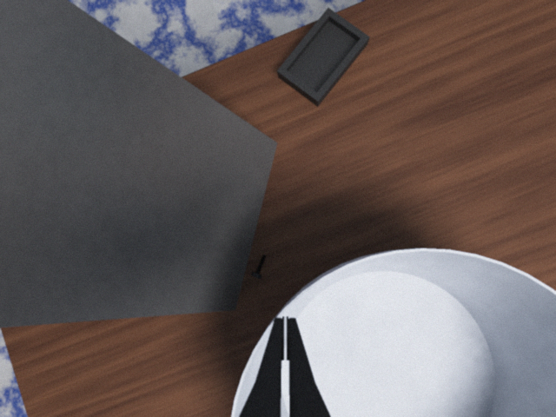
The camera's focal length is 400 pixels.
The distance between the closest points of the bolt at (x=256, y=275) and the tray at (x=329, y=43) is 0.142 m.
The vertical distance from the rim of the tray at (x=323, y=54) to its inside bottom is 0.008 m.
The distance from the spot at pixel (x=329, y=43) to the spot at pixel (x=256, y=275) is 0.218 m.
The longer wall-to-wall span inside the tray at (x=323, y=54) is 0.062 m.
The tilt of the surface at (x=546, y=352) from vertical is 8 deg.
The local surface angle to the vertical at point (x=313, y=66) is 90 deg.
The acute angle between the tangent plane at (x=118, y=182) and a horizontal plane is 65 deg.
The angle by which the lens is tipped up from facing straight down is 7 deg.
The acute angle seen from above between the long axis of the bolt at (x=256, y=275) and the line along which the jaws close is 68 deg.
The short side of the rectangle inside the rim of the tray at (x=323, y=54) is 0.035 m.
